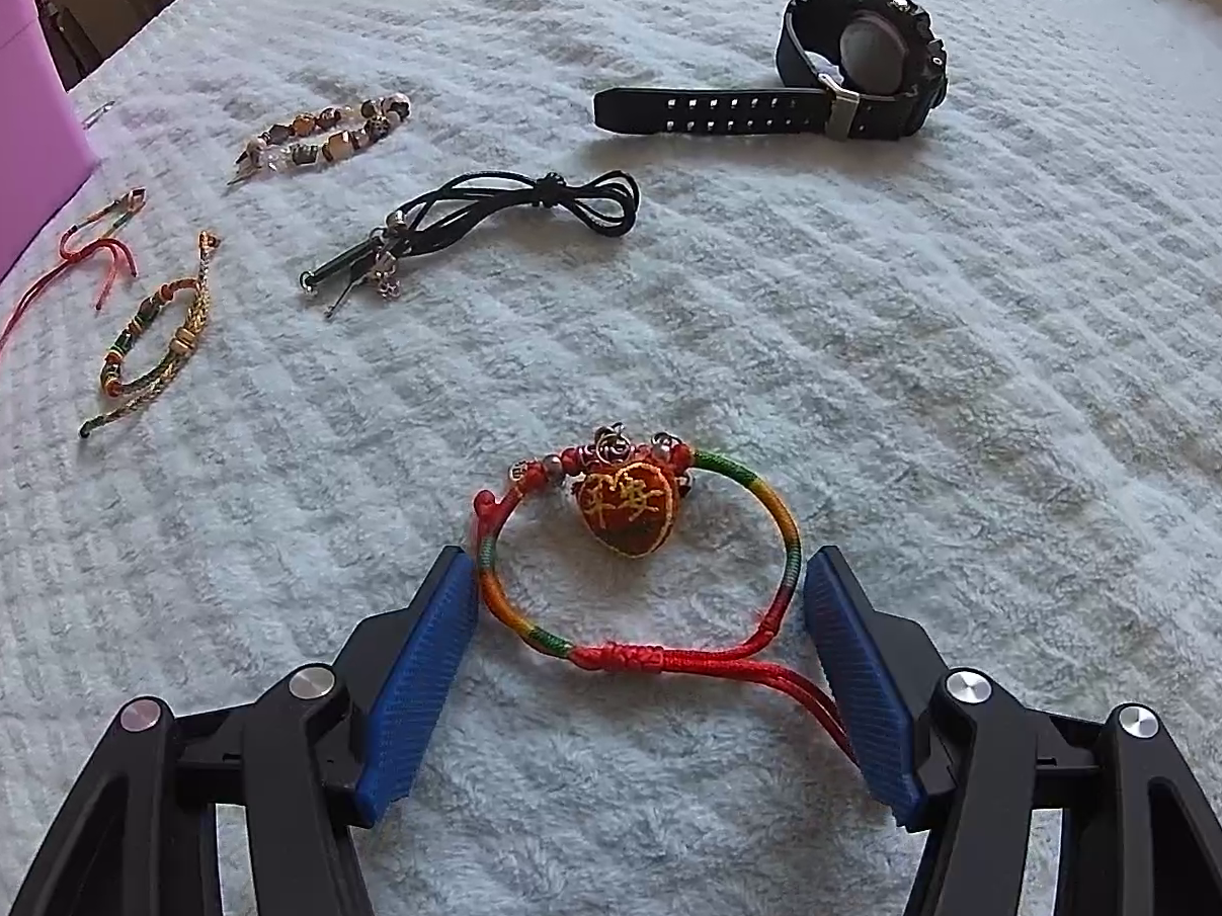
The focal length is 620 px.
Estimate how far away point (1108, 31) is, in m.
0.310
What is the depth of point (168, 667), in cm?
10.9
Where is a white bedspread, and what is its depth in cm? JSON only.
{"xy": [1101, 378], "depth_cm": 14.1}
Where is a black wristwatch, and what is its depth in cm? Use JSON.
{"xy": [881, 44], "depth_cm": 19.5}
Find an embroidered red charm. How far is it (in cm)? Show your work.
Pixel: (628, 505)
Edges: (588, 527), (678, 486)
Size in the image = sqrt((678 - 588)^2 + (527 - 486)^2) = 99 px
Physical size: about 2.0 cm
Depth = focal length * physical size / size in the image = 620 * 2.0 / 99 = 12.5 cm
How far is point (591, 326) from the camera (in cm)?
15.5
